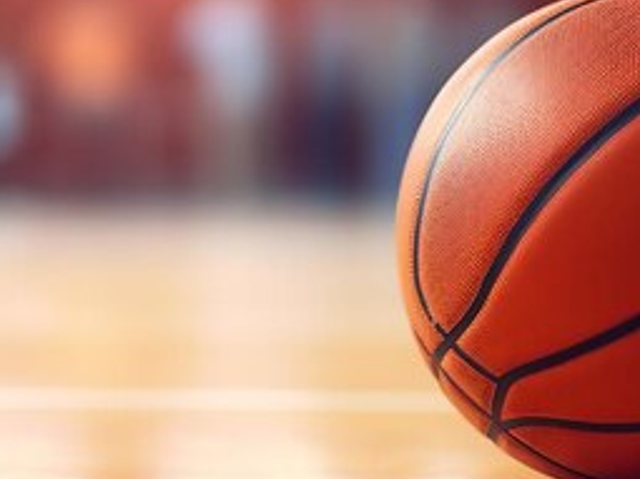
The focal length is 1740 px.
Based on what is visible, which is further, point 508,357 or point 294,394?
point 294,394

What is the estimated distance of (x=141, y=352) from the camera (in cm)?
362

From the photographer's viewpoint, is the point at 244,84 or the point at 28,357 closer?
the point at 28,357

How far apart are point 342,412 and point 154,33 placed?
10054mm

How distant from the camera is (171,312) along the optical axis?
440 cm

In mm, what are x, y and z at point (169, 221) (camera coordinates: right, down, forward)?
(-737, -86, 8513)

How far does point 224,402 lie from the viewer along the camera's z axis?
2.90 metres

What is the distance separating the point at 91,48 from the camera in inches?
494

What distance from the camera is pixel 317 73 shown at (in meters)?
12.7

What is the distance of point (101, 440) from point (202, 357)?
1.01 metres

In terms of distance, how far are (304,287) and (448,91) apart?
3069 mm

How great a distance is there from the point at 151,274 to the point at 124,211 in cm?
393

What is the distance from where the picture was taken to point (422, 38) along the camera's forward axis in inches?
495

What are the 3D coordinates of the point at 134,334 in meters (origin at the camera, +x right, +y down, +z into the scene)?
(-0.42, 0.21, 3.92)

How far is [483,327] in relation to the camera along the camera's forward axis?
1.92 metres

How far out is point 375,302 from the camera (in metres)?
4.72

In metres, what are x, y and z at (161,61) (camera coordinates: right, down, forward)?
(-1.15, -1.30, 12.65)

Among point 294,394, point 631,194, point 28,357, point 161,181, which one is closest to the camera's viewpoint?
point 631,194

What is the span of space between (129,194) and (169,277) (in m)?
5.86

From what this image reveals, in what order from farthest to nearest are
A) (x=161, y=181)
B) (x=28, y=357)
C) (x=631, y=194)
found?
(x=161, y=181) > (x=28, y=357) > (x=631, y=194)

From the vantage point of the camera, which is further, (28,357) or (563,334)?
(28,357)

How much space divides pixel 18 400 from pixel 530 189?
1.31 m

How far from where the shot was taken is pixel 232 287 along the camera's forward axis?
16.8 feet
